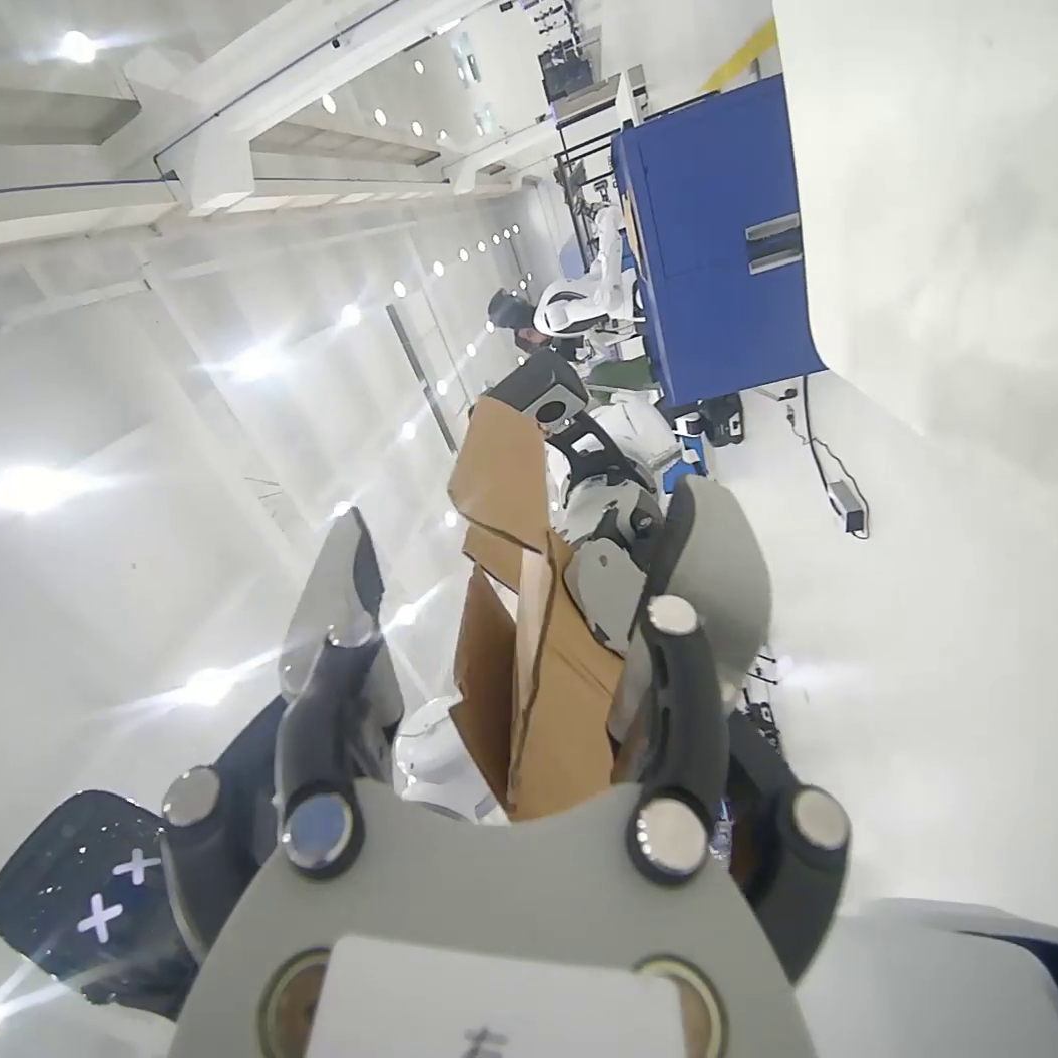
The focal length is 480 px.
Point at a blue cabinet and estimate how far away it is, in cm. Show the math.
Position in the image: (714, 250)
Endpoints: (695, 102), (746, 389)
Size in pixels = √((746 − 695)² + (389 − 102)²) = 291 px
Actual size ≈ 61.3 cm
Depth = focal length × actual size / size in pixels = 480 × 61.3 / 291 = 101.1 cm
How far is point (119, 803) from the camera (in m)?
0.466
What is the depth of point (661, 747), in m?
0.070
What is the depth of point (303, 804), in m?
0.062
